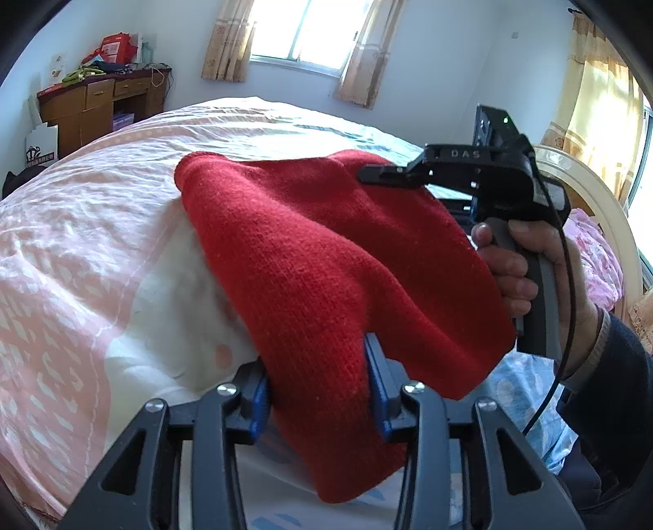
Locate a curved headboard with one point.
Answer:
(592, 196)

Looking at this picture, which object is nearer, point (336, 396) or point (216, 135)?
point (336, 396)

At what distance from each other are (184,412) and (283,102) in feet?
7.330

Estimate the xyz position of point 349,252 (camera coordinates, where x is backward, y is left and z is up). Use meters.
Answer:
(-0.119, -0.015, 0.012)

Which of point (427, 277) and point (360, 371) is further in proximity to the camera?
point (427, 277)

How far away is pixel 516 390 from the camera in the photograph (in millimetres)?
156

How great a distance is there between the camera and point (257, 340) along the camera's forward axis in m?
0.093

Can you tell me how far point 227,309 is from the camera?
0.444 ft

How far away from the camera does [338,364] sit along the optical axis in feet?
0.282

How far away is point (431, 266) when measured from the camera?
5.59 inches

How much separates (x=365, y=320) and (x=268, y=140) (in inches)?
17.18

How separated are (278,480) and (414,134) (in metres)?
2.422

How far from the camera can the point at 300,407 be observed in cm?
8.2

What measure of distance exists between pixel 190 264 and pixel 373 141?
2.807 ft

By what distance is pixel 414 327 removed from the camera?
4.59 inches

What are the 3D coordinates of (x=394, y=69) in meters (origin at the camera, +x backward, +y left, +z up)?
(-1.477, -0.639, 1.751)

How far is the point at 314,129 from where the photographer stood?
64.0 centimetres

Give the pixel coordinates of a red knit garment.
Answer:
(327, 265)

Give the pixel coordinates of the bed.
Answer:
(82, 245)

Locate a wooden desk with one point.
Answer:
[102,106]

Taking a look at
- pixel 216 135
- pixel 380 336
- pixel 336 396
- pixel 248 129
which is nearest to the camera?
pixel 336 396
